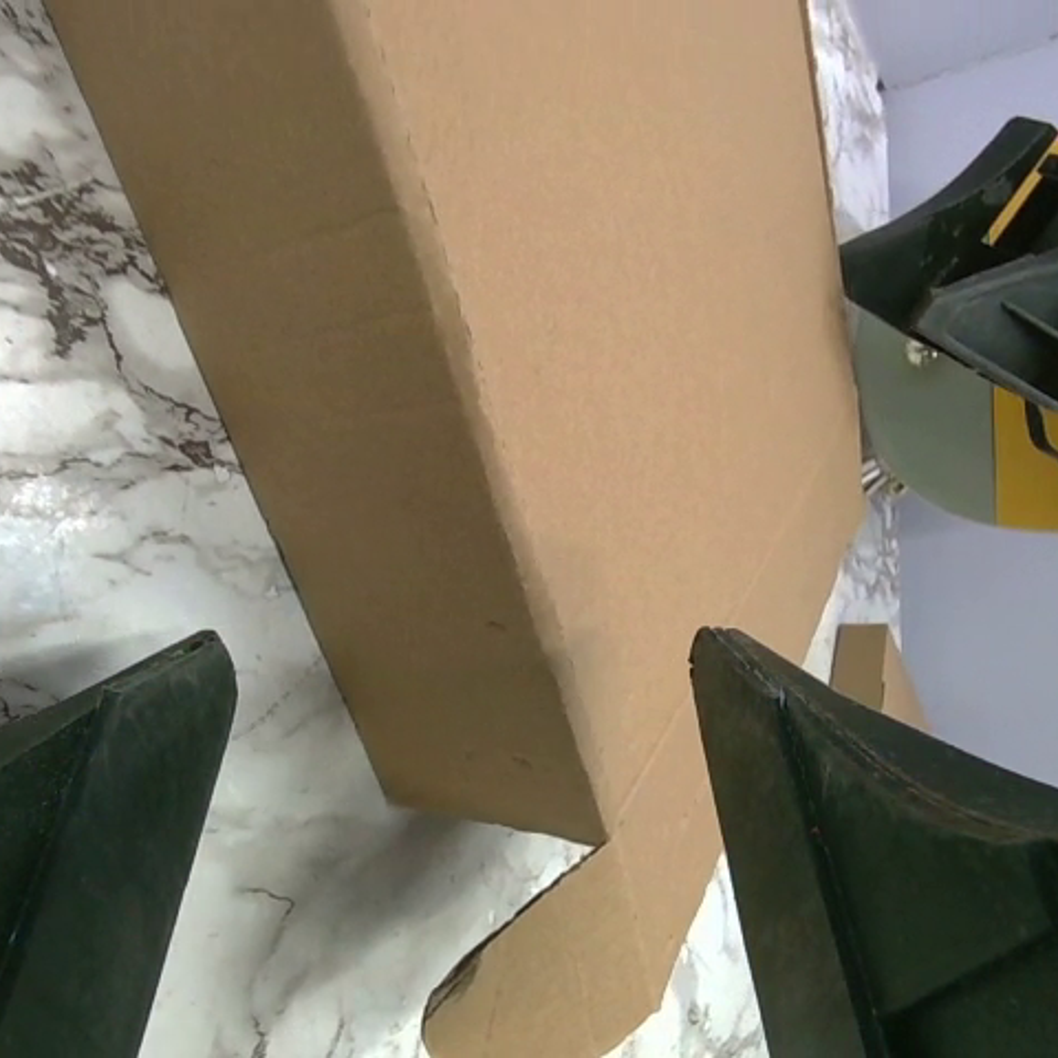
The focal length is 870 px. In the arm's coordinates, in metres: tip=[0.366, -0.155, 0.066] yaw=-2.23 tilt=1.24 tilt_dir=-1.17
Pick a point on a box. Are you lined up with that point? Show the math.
Box: at (499, 258)
Spot straight below the gripper: (256, 643)
Gap right in the picture ≈ -0.005 m, after correcting for the viewing angle (in raw pixels, the point is right of the landing spot)
Gap up in the picture ≈ 0.064 m
Picture right, in the arm's axes = (cos(yaw), sin(yaw)) = (cos(-2.23), sin(-2.23)) = (-0.612, -0.790)
Picture up, in the arm's axes = (-sin(yaw), cos(yaw)) = (0.790, -0.612)
Move = gap right × picture right + gap up × picture up = -0.005 × (-0.612, -0.790) + 0.064 × (0.790, -0.612) = (0.054, -0.035) m
Target = tip + move = (0.366, -0.155) + (0.054, -0.035) = (0.420, -0.190) m
Length of the move = √(0.054² + (-0.035)²) = 0.064 m
Lined up (within 0.02 m)? 0.064 ≥ 0.02, so no
